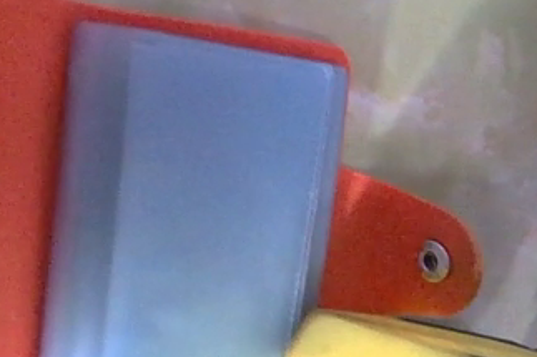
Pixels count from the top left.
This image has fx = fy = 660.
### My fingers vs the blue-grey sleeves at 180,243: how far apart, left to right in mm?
left 7 millimetres

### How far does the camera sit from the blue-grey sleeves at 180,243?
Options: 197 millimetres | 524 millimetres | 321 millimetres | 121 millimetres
121 millimetres

